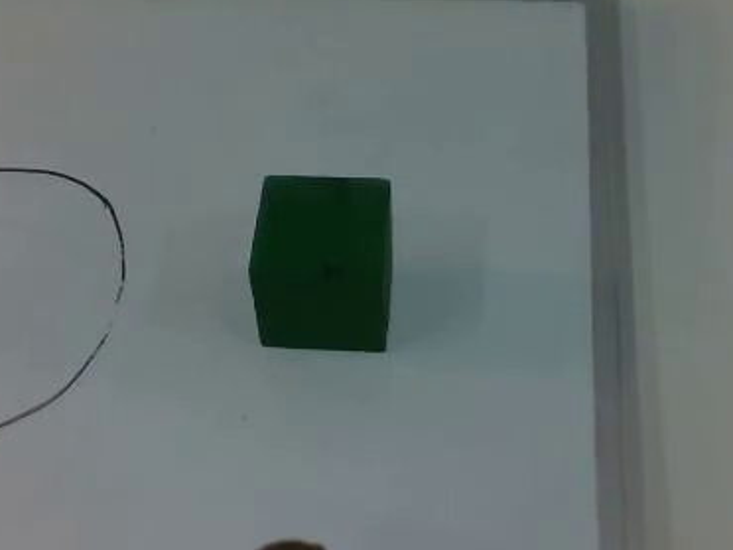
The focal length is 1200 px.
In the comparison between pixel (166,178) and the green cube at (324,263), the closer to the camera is the green cube at (324,263).
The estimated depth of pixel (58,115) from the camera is 56.6 centimeters.
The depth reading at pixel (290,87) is 56.9 centimeters.
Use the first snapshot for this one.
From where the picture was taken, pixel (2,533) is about 42.2 centimeters away.
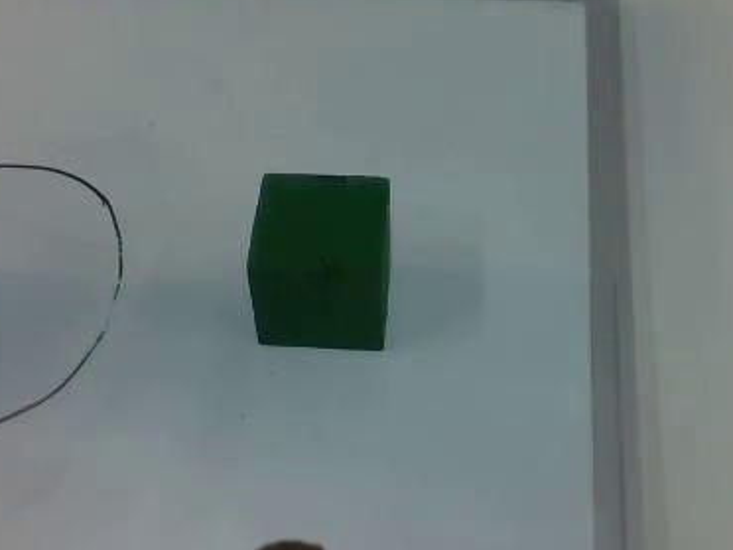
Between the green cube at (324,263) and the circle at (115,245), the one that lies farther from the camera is the circle.
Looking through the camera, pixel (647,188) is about 51.8 centimeters away.
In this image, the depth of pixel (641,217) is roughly 50.6 centimeters.
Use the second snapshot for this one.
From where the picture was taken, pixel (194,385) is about 45.7 centimeters away.
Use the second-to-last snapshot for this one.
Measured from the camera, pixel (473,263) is 49.1 centimeters away.
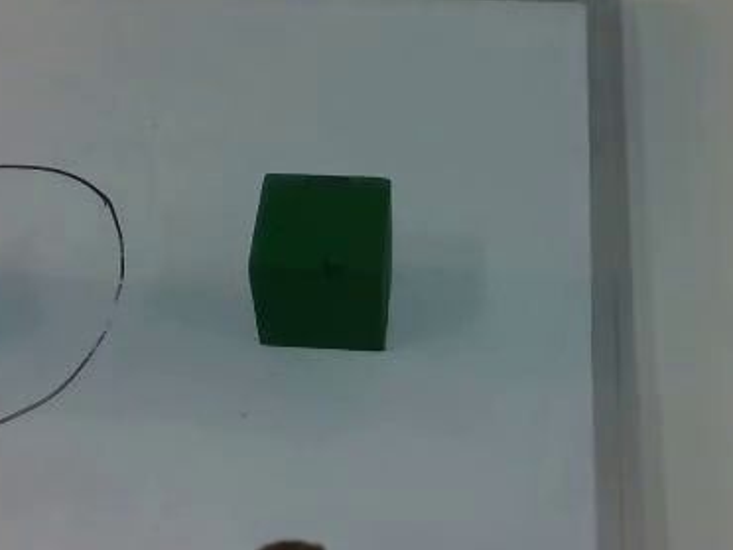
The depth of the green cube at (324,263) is 42.5 centimeters.
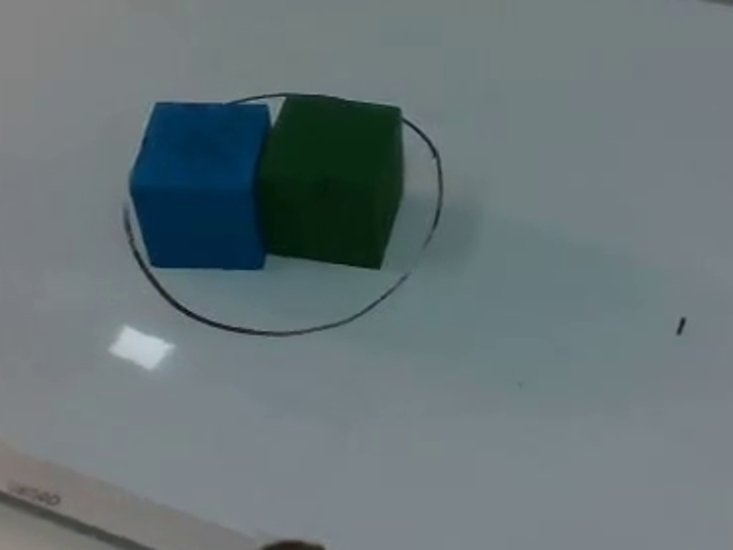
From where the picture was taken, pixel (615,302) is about 47.9 centimeters away.
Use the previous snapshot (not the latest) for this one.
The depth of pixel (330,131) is 54.6 centimeters.
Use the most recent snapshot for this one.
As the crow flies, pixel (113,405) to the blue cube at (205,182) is 9.3 centimeters.
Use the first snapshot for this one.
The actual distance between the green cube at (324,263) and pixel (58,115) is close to 20.3 centimeters.
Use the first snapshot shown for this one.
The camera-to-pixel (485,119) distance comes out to 54.7 centimeters.
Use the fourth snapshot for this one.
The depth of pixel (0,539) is 42.9 centimeters.
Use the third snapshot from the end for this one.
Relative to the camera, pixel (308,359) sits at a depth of 46.2 centimeters.
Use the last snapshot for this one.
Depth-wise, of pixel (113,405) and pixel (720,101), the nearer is pixel (113,405).
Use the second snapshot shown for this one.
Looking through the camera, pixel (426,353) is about 46.1 centimeters away.
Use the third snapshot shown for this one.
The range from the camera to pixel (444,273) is 48.8 centimeters.
